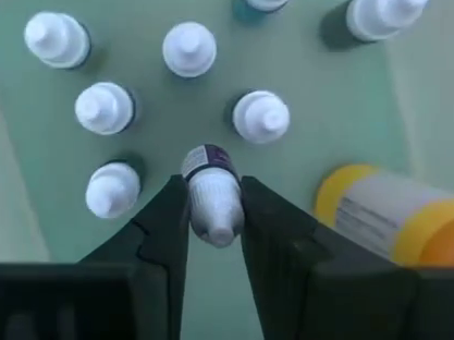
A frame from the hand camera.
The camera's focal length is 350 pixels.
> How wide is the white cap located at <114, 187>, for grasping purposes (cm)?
around 2.0 cm
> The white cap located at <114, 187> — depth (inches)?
around 5.1 in
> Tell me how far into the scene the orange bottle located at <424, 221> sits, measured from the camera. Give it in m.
around 0.115 m
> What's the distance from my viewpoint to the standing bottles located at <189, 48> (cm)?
around 12.6 cm
